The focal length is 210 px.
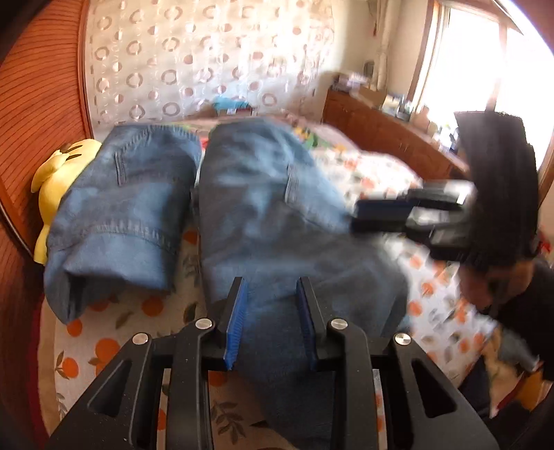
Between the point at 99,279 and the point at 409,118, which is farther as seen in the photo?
the point at 409,118

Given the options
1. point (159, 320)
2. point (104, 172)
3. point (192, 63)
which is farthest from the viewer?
point (192, 63)

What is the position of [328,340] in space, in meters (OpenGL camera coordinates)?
(0.019, -0.036, -0.063)

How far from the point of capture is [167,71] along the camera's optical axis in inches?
48.32

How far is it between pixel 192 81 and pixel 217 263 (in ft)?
6.372

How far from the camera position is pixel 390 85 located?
58.20 inches

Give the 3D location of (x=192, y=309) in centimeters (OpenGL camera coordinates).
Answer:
(-6.6, -6.4, -16.1)

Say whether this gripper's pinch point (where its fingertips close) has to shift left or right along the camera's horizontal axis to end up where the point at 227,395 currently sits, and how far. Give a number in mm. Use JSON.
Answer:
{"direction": "left", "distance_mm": 31}

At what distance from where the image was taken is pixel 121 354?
49 millimetres

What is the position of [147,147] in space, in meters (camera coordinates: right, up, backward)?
(-0.166, 0.113, -0.235)

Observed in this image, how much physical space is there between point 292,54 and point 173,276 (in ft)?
6.940

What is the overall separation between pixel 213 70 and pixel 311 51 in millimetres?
928

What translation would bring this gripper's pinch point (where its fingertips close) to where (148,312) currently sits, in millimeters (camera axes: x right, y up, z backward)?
(-104, -33, -20)

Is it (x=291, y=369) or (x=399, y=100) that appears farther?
(x=399, y=100)

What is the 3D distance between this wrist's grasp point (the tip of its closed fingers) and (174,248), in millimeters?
98

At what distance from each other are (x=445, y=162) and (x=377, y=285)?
4.804 ft

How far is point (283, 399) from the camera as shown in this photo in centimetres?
7.5

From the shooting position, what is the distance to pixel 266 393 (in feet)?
0.256

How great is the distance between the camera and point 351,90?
1.612 metres

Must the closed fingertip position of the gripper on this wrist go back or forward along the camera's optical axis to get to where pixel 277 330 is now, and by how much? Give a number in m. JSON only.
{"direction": "back", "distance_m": 0.037}

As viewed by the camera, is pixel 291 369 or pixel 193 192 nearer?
pixel 291 369

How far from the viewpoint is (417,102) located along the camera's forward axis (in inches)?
53.17

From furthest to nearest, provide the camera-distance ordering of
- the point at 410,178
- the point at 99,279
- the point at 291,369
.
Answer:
the point at 410,178, the point at 99,279, the point at 291,369

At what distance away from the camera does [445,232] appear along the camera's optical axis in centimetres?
9.5

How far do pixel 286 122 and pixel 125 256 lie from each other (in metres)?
1.371

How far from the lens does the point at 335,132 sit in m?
1.353

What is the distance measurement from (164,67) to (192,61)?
0.782 ft
